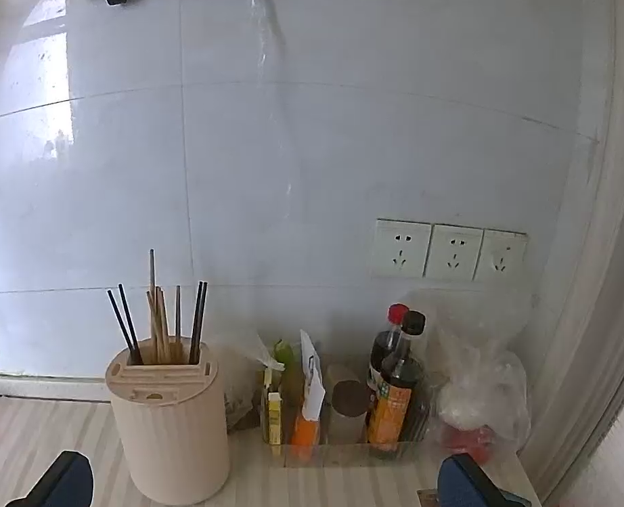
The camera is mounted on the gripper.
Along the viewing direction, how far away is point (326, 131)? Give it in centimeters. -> Point (326, 131) lies at roughly 61.1 cm from the camera.
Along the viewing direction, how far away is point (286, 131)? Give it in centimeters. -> Point (286, 131) lies at roughly 60.8 cm from the camera.
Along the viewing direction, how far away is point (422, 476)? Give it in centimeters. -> Point (422, 476) lies at roughly 59.7 cm from the camera.
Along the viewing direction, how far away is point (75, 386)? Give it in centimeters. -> Point (75, 386) lies at roughly 68.3 cm from the camera.
